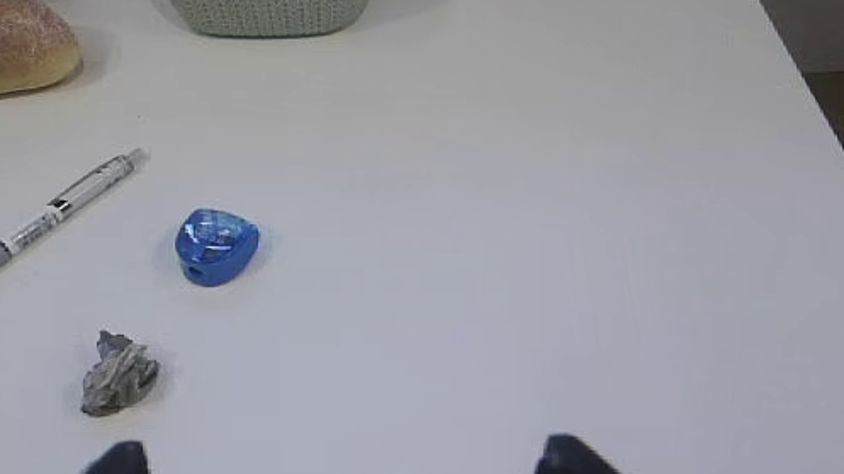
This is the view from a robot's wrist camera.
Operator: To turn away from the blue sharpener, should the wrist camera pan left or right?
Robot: right
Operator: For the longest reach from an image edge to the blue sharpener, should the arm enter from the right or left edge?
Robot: right
